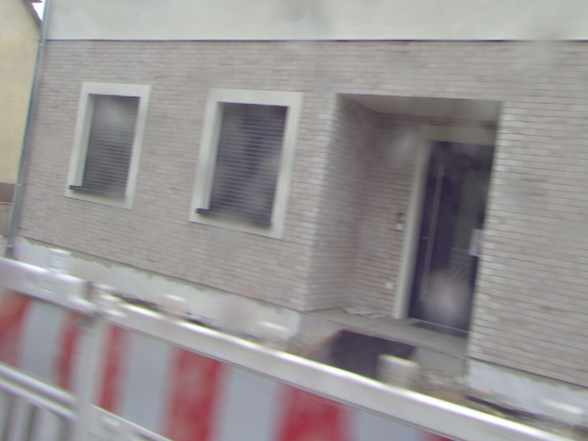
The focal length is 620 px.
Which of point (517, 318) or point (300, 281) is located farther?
point (300, 281)

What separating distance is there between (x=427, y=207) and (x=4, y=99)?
24.1m

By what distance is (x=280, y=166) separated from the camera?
7.19m

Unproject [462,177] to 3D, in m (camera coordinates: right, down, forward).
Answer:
(2.02, -0.50, 7.29)

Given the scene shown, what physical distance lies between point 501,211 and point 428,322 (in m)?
2.14

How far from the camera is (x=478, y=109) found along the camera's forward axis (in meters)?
6.41

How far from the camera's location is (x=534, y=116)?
564 centimetres

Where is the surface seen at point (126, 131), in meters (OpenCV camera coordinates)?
(-2.34, -1.21, 8.91)

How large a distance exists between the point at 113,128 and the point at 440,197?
15.6 ft

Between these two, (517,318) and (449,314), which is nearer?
(517,318)

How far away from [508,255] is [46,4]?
7.83m

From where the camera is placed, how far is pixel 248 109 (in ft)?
25.2

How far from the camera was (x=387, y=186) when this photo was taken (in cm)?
762

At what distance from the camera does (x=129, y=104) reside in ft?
29.3

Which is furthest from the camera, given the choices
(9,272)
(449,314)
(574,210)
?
(9,272)

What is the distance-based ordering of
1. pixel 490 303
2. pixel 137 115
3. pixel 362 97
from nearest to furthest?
1. pixel 490 303
2. pixel 362 97
3. pixel 137 115

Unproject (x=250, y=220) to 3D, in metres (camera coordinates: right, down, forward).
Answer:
(-0.51, -0.01, 7.53)

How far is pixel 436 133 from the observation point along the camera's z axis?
731cm

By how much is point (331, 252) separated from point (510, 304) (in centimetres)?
227

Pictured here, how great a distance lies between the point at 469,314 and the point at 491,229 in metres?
1.68

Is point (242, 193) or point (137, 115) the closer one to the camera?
point (242, 193)

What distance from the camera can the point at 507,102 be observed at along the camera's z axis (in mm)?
5788

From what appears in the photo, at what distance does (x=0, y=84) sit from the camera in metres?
26.5
